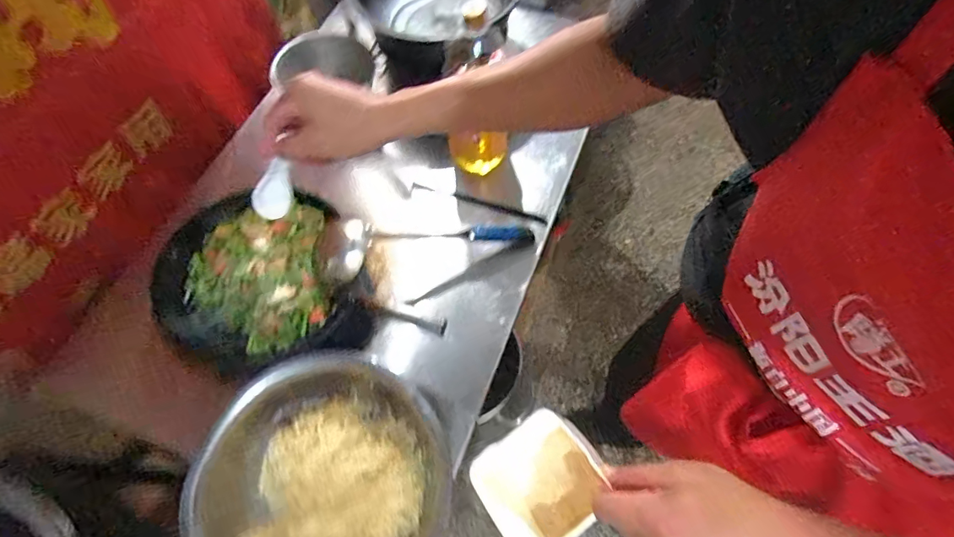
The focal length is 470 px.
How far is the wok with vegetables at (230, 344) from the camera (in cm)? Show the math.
Edge pixels: (151, 312), (369, 313)
Real size ≈ 35.8 cm
Apparent size = √((369 − 151)² + (313 − 312)²) = 218 px
Depth = focal length × real size ÷ apparent size = 470 × 35.8 ÷ 218 = 77.2 cm
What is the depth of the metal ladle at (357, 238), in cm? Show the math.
Edge pixels: (321, 275), (525, 227)
Real size ≈ 35.5 cm
Apparent size = √((525 − 321)² + (275 − 227)²) = 210 px
Depth = focal length × real size ÷ apparent size = 470 × 35.5 ÷ 210 = 79.5 cm
